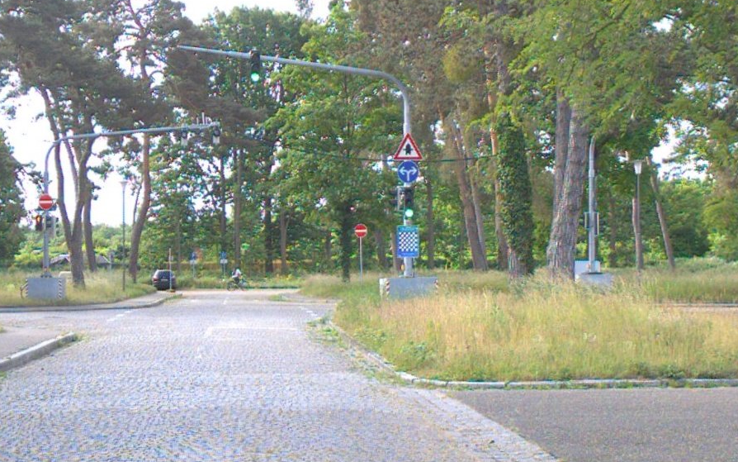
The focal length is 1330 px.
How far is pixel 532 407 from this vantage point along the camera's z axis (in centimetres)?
1453

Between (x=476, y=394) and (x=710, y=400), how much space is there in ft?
9.37

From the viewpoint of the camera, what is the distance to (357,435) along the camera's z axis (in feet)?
39.7

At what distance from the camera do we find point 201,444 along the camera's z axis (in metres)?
11.1

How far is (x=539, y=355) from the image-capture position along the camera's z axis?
1838 centimetres

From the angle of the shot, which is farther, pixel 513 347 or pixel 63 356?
pixel 63 356

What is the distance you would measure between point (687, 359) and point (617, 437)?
678 cm

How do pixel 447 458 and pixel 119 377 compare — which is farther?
pixel 119 377

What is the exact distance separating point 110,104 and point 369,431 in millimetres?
46735

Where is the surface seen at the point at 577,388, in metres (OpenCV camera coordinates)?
(2.65, 1.91, 17.23)

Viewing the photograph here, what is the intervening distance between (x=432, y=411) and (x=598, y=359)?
4.34m

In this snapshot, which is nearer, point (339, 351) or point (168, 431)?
point (168, 431)

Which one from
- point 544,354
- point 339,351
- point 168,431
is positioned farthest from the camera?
point 339,351

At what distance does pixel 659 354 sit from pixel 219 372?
616 centimetres

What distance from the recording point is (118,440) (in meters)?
11.4

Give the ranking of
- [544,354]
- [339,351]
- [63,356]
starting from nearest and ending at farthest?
[544,354] < [63,356] < [339,351]

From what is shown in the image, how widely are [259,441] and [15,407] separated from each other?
4362 millimetres

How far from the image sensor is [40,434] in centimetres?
1210

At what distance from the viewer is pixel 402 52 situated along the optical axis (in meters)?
44.6

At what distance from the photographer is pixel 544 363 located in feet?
59.3

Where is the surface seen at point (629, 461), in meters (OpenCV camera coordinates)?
(2.05, 1.73, 10.67)

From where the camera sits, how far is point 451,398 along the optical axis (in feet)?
53.4

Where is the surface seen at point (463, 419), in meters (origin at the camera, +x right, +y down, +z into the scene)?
(0.98, 1.88, 14.01)
